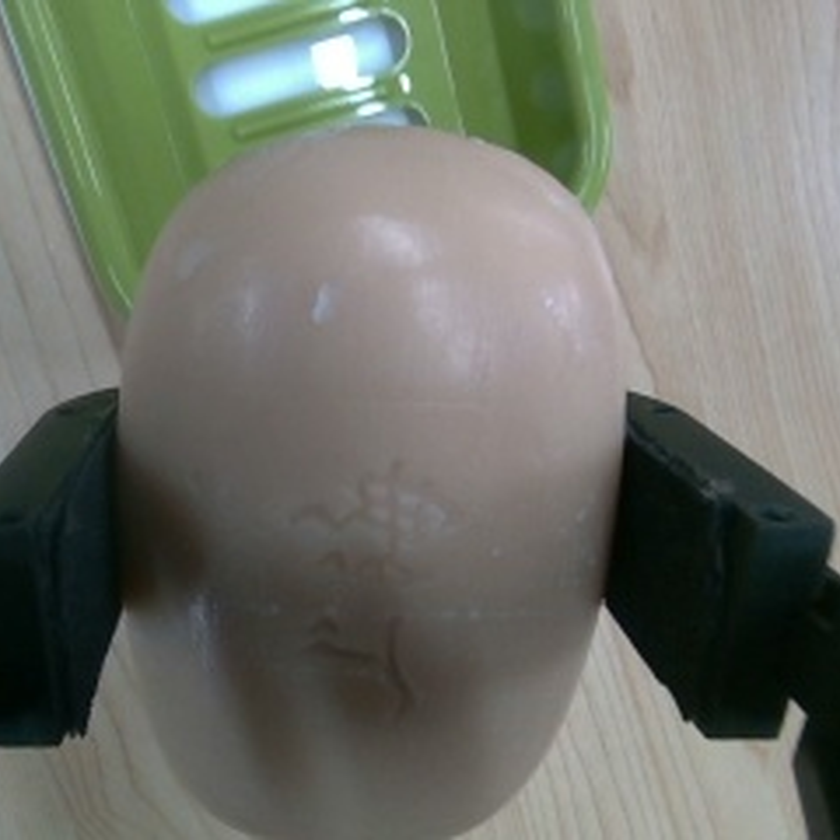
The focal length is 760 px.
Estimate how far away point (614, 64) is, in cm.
16.2
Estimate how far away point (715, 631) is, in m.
0.073
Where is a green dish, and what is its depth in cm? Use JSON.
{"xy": [173, 82], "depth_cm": 14.8}
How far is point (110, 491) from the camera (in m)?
0.086
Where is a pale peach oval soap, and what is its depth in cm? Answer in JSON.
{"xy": [372, 390], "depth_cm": 7.3}
